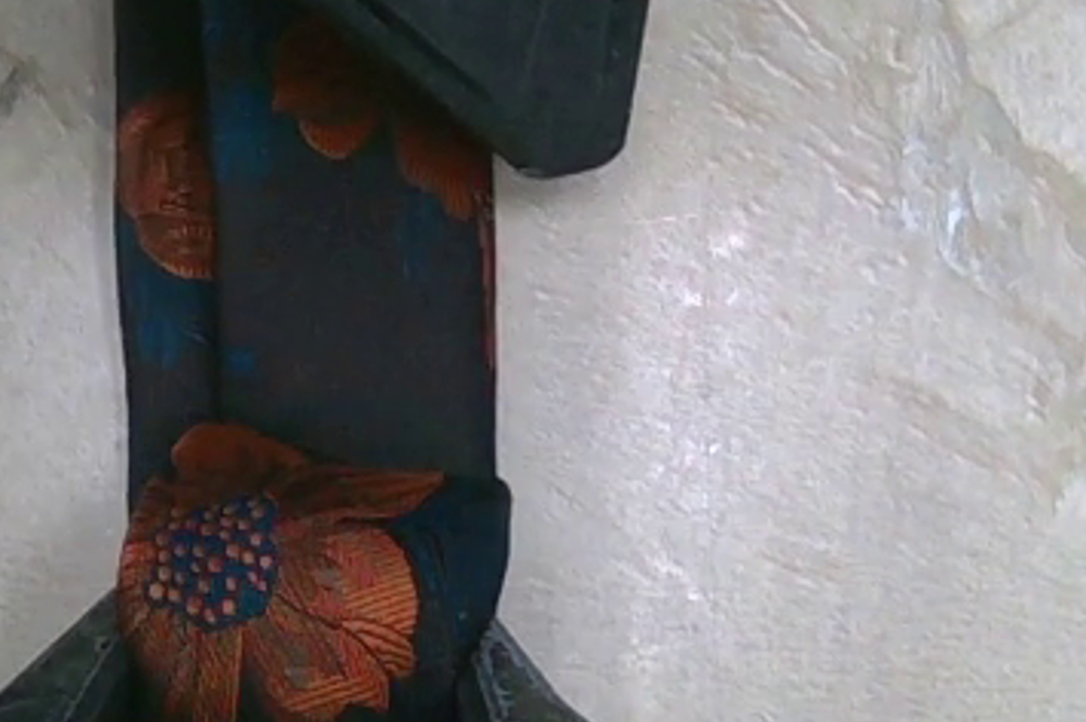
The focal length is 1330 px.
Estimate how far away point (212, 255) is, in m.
0.15
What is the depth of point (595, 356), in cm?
16.7
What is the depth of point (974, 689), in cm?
16.9
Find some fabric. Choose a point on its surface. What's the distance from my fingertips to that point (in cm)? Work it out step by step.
Where the fingertips would meet: pixel (302, 618), depth ≈ 14.8 cm
Fabric: pixel (310, 570), depth ≈ 11.9 cm
Ahead = object depth − fingertip depth = 11.9 − 14.8 = -2.9 cm
Right of the fingertips ≈ 0.2 cm
Down from the fingertips ≈ -0.9 cm
Straight-line distance = √(ahead² + right² + down²) = √((-2.9)² + 0.2² + (-0.9)²) = 3.0 cm
